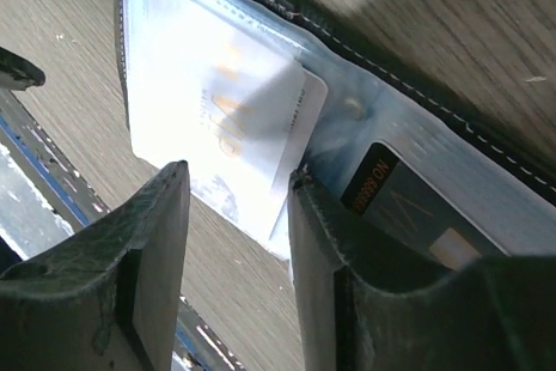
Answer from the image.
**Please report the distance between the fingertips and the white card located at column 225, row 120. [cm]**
approx. 1.7 cm

